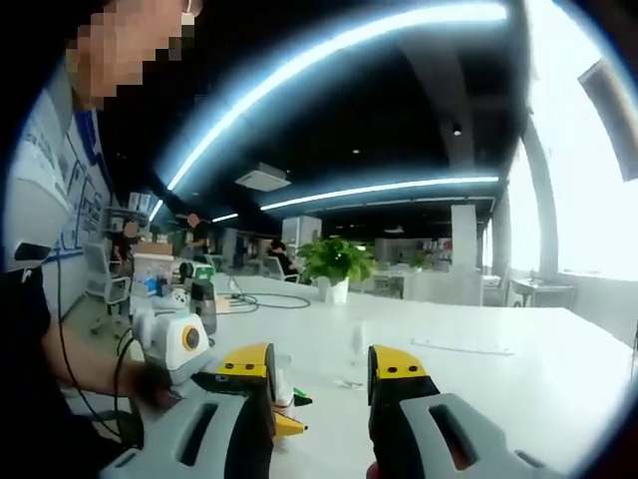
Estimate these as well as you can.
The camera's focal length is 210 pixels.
(1) What is the Euclidean distance between the point at 276,143 and the point at 287,409 (metres)?
Solution: 3.43
(2) Is it the point at 287,409 or the point at 463,259 that's closer to the camera?
Solution: point at 287,409
(3) The point at 276,143 — depth (metres)?
Solution: 2.98
(4) Q: distance between the point at 463,259 and the point at 465,159 (metres)?
Solution: 2.67
(5) Need to know the nearer one: the point at 319,102 or the point at 465,159.
Solution: point at 319,102
(6) Next, the distance between the point at 319,102 and the point at 392,183. Give it in metres.
Solution: 2.27
(7) Distance from camera to the point at 392,183: does it exceed 2.3 m?
Solution: Yes.
(8) What depth does the camera see the point at 333,268 at (metres)?
Solution: 0.93
